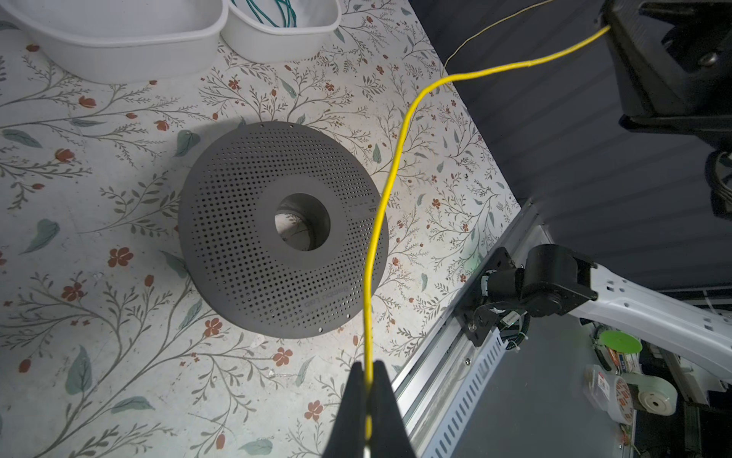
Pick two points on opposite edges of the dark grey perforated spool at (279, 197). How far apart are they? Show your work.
Actual span ≈ 19.1 cm
Edge pixels: (258, 333), (292, 123)
Apparent span = sqrt((292 - 258)^2 + (333 - 123)^2) = 213 px
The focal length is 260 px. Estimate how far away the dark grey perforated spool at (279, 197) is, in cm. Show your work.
Depth = focal length * actual span / apparent span = 260 * 19.1 / 213 = 23.3 cm
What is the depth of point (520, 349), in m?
0.476
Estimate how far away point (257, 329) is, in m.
0.205
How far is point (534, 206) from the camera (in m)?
0.646
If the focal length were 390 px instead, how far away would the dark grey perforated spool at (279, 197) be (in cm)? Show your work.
Depth = focal length * actual span / apparent span = 390 * 19.1 / 213 = 35.0 cm
